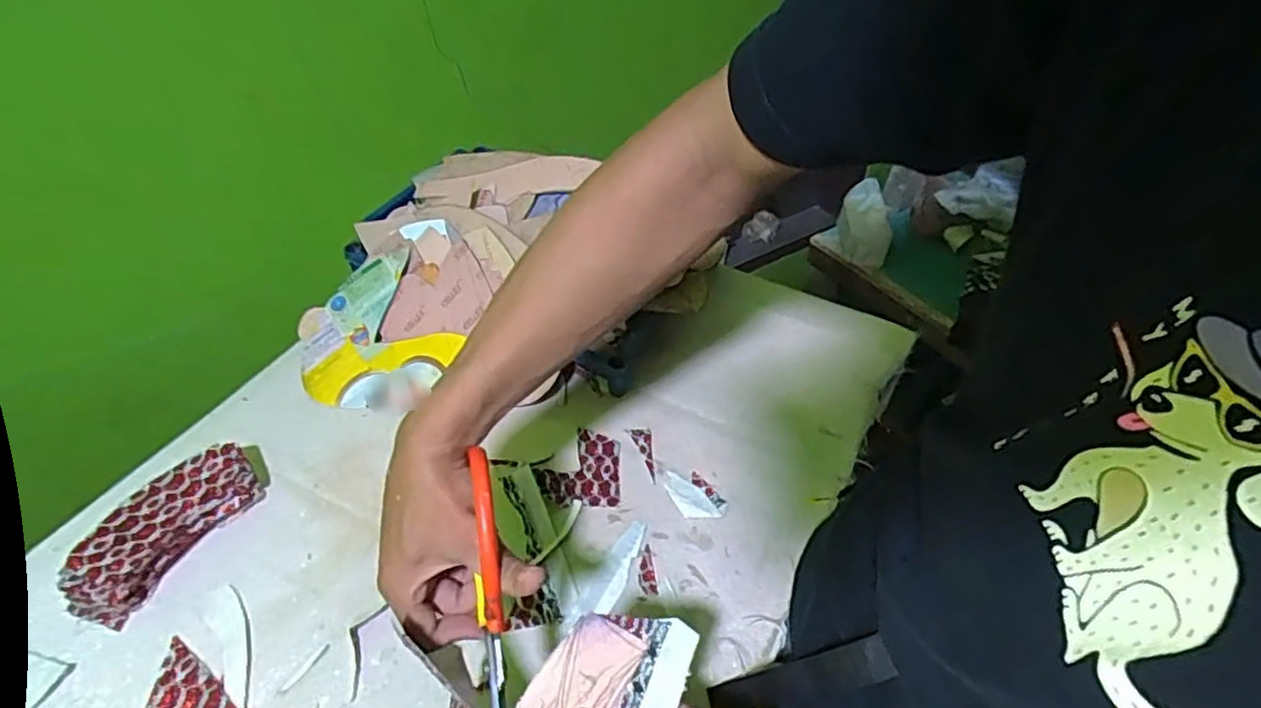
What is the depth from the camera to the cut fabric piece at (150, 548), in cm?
57.1
